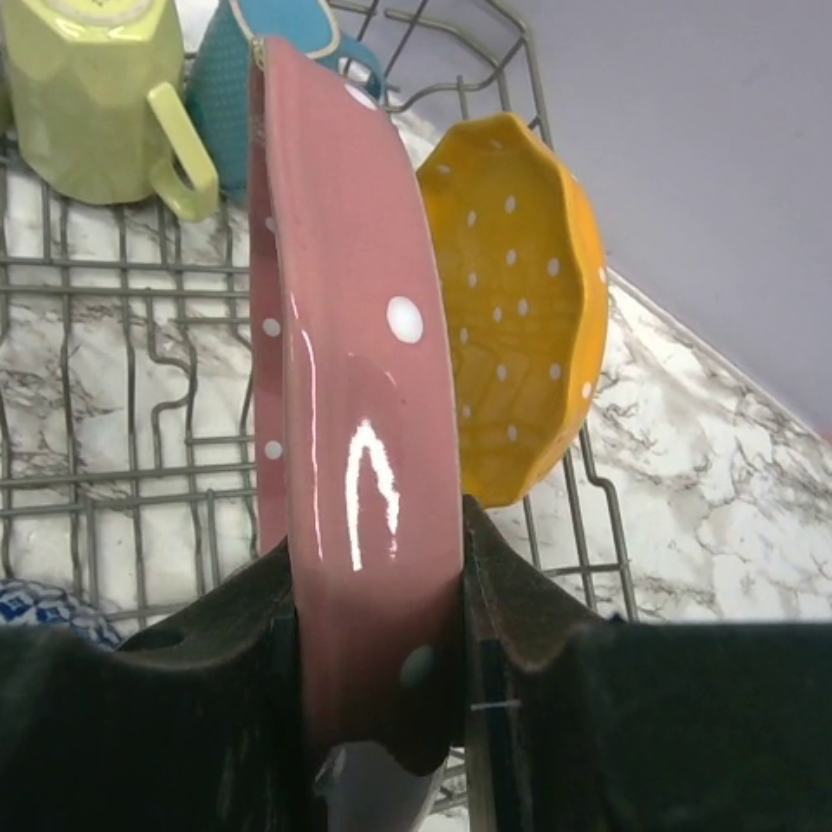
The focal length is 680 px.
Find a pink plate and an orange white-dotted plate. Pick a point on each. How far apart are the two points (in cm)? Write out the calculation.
Pink plate: pixel (359, 477), depth ≈ 8.6 cm
Orange white-dotted plate: pixel (508, 212), depth ≈ 32.4 cm
Offset in the image plane ≈ 11.6 cm
Depth offset = 32.4 − 8.6 = 23.8 cm
Total distance = √(offset in the image plane² + depth offset²) = √(11.6² + 23.8²) = 26.5 cm
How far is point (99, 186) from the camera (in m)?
0.357
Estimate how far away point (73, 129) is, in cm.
31.5
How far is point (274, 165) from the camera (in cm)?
9.1
